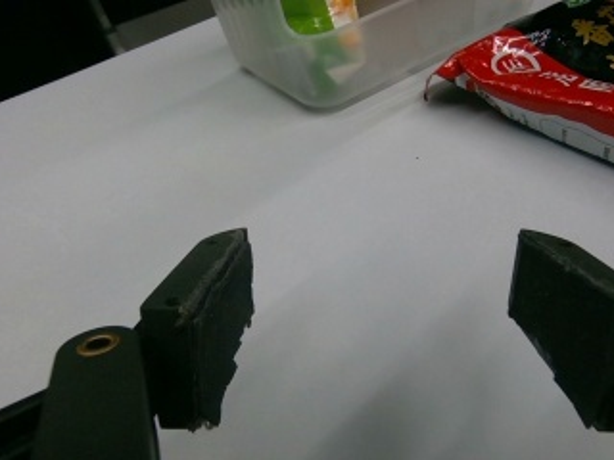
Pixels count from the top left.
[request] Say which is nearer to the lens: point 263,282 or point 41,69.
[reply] point 263,282
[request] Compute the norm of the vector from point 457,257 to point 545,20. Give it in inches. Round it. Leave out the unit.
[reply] 6
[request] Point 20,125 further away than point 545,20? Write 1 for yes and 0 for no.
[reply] 1
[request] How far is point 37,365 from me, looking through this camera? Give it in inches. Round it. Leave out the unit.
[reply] 7
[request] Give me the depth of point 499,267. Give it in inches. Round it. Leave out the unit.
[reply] 6
